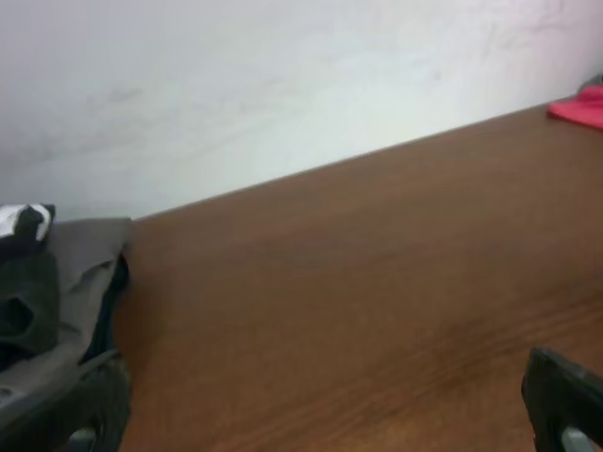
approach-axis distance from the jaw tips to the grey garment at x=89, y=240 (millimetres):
285
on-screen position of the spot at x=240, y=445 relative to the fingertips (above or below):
below
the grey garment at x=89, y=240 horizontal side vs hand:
left
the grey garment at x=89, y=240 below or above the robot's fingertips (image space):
above
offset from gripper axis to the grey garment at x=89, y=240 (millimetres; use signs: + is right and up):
(-238, -118)
